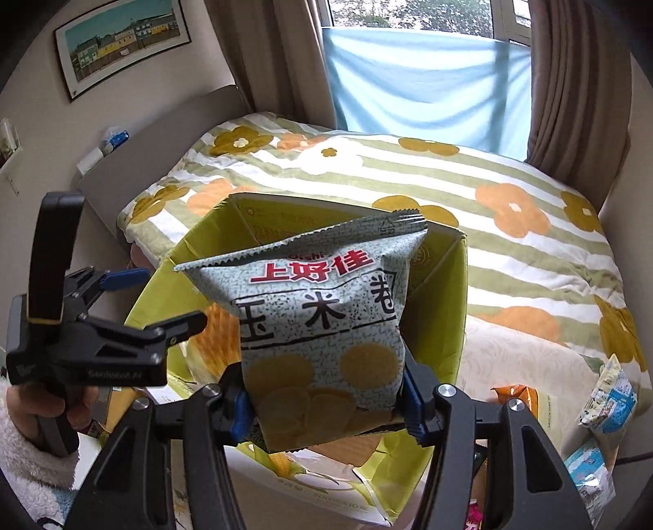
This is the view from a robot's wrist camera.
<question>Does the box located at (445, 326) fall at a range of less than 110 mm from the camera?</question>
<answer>no</answer>
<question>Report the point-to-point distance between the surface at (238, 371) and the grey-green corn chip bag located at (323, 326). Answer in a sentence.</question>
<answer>The vector from the surface at (238, 371) to the grey-green corn chip bag located at (323, 326) has a length of 41 mm.</answer>
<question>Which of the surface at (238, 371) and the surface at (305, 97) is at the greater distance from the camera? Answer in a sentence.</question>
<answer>Of the surface at (238, 371) and the surface at (305, 97), the one farther from the camera is the surface at (305, 97).</answer>
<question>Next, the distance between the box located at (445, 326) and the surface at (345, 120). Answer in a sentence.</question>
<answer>Between the box located at (445, 326) and the surface at (345, 120), the distance is 1497 mm.</answer>
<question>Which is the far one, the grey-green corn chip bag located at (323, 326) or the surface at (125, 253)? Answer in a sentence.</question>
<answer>When the grey-green corn chip bag located at (323, 326) and the surface at (125, 253) are compared by camera distance, the farther is the surface at (125, 253).</answer>
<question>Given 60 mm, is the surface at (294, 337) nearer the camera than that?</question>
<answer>no</answer>
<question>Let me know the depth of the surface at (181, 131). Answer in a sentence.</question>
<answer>By my estimate, the surface at (181, 131) is 970 mm from the camera.</answer>
